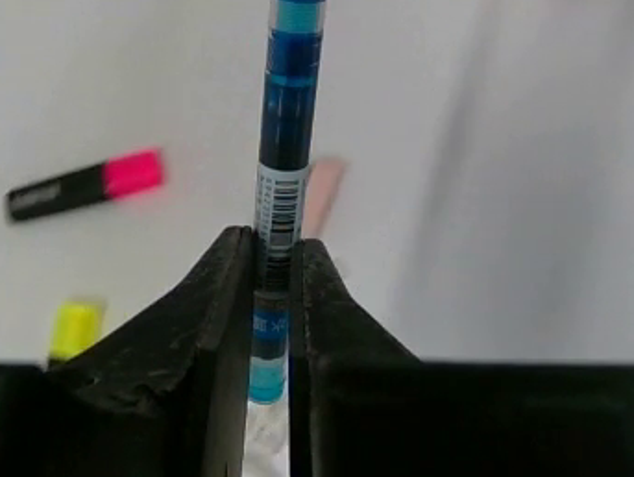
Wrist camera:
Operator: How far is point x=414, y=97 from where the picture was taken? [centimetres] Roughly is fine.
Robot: Around 47 centimetres.
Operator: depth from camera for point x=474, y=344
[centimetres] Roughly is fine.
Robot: Around 43 centimetres.
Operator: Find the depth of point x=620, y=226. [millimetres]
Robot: Around 431 millimetres.
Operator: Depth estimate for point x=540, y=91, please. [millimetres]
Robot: Around 456 millimetres.
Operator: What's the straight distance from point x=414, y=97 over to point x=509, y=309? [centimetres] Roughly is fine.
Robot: Around 15 centimetres.
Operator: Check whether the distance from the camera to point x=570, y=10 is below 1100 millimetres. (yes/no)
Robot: Yes.
